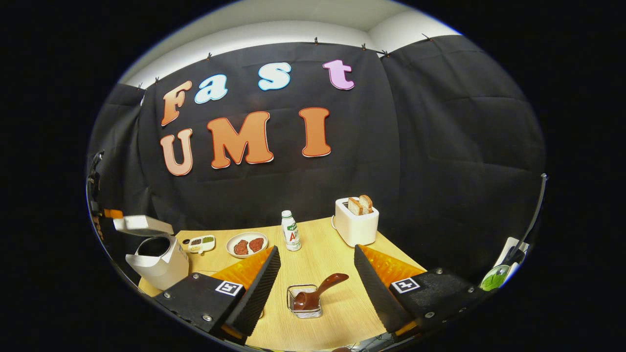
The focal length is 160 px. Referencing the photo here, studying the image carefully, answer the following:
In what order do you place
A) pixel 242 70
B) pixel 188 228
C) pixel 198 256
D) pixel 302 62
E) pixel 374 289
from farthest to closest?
pixel 188 228
pixel 302 62
pixel 242 70
pixel 198 256
pixel 374 289

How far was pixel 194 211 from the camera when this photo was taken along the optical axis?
30.71 inches

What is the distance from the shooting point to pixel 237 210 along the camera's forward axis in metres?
0.832

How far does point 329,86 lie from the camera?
0.786 metres

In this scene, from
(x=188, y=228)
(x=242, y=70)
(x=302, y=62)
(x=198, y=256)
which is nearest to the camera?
(x=198, y=256)

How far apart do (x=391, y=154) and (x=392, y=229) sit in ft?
2.013

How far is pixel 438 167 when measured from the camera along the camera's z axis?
2.142 ft

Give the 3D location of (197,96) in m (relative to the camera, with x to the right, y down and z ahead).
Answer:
(-0.678, -0.546, 0.584)

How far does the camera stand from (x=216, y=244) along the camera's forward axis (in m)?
0.604

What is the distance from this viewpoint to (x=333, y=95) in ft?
2.628

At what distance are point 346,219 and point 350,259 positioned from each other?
166 millimetres

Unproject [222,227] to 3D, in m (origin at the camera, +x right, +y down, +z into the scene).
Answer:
(-0.592, 0.350, 0.839)

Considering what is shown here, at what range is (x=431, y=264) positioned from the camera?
0.612 m

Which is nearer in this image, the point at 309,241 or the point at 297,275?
the point at 297,275

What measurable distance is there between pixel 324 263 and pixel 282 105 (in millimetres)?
860

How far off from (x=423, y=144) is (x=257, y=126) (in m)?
0.940

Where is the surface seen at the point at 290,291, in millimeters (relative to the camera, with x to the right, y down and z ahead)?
(-69, 362, 333)

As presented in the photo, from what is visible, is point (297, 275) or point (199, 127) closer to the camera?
point (297, 275)

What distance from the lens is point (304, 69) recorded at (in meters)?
0.727

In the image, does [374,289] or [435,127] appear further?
[435,127]

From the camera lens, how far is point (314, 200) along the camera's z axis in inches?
35.58

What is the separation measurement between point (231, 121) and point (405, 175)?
3.613 ft

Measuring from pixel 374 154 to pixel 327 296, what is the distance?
87.5cm
